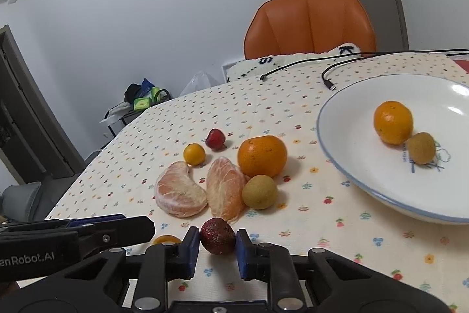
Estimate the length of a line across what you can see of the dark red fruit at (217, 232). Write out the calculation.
Real size: about 2.4 cm
Opposite edges: (217, 217), (217, 255)
Apparent size = 255 - 217 = 38 px
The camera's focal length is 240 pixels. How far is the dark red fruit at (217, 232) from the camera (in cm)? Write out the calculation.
Depth = focal length * real size / apparent size = 240 * 2.4 / 38 = 15.2 cm
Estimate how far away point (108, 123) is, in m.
1.96
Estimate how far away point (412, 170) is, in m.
0.15
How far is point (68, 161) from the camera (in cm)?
252.2
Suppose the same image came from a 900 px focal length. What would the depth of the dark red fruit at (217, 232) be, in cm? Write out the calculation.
Depth = focal length * real size / apparent size = 900 * 2.4 / 38 = 56.8 cm
